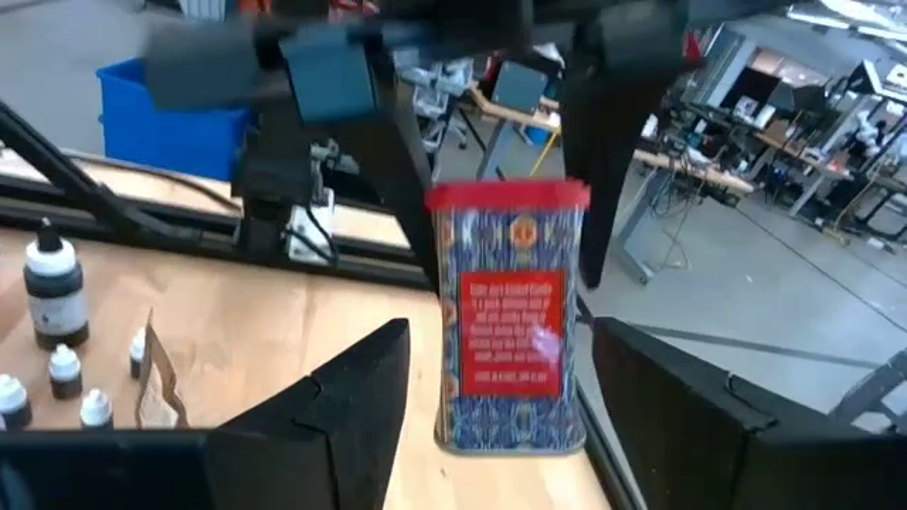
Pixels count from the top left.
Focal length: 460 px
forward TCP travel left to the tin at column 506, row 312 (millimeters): 18
